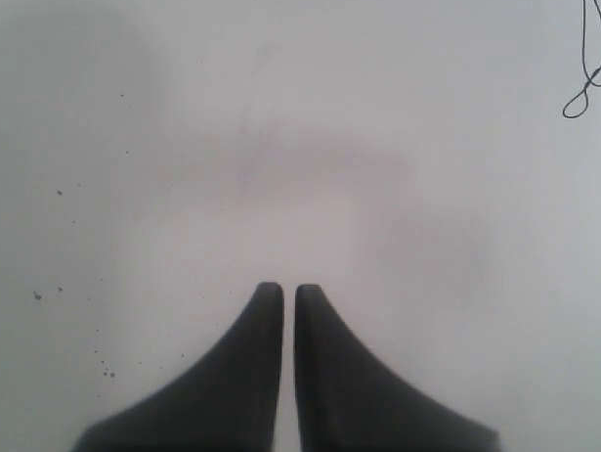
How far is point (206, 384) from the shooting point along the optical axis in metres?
0.071

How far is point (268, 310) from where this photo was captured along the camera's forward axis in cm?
10.0

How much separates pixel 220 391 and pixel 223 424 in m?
0.010

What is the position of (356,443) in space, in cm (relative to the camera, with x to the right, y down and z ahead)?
(0.6, 2.4, 5.4)

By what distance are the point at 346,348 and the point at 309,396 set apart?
12 mm

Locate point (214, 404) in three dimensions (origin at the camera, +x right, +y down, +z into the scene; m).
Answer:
(-0.011, 0.023, 0.064)

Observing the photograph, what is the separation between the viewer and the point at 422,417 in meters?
0.063

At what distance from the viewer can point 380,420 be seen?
2.41 inches

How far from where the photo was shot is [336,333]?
91 mm

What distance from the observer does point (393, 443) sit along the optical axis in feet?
0.178

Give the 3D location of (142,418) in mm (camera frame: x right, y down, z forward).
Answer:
(-19, 23, 59)

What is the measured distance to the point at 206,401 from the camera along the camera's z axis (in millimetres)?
65

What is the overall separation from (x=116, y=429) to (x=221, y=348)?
2.9 centimetres

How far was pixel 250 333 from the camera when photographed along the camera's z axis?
0.089m

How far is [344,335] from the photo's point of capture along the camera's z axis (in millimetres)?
91
